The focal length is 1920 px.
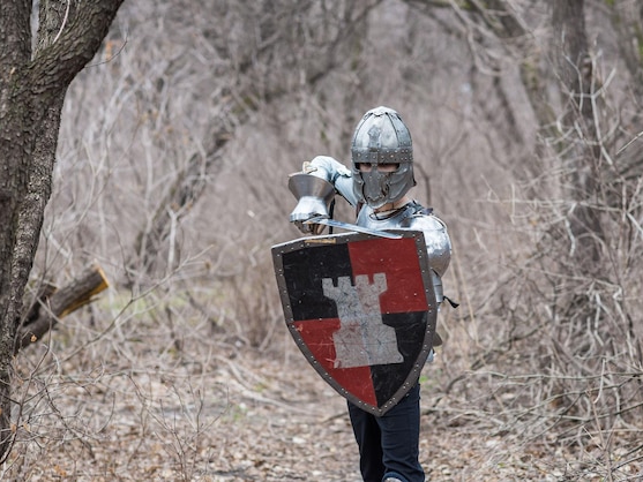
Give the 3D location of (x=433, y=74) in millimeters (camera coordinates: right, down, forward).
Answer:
(1791, -2668, 30742)

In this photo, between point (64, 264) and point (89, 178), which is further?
point (89, 178)

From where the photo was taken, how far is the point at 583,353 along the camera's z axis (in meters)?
11.4

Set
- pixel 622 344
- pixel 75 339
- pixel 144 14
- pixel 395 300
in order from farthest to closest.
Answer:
pixel 144 14, pixel 75 339, pixel 622 344, pixel 395 300

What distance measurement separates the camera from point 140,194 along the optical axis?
16.9 metres

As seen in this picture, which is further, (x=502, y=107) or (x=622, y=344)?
(x=502, y=107)

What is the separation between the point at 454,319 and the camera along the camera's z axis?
527 inches

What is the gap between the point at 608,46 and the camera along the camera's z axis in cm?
2552

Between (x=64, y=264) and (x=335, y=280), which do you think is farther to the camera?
(x=64, y=264)

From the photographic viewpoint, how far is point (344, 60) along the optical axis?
23.3 meters

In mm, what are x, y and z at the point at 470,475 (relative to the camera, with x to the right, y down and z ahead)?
(757, 1194, 9769)

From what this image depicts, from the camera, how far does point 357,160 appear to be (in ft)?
23.7

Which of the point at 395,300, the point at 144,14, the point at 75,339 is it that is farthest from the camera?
the point at 144,14

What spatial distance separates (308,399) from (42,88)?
919 cm

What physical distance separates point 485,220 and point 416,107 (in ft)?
24.1

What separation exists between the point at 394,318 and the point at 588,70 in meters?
5.46

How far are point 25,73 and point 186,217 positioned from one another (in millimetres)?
10589

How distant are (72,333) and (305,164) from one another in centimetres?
666

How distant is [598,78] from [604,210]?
107cm

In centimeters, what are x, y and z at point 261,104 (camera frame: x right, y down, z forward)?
(-65, -148, 2072)

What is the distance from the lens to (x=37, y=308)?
37.5 ft

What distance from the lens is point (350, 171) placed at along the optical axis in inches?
314

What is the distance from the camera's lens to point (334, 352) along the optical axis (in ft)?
23.5
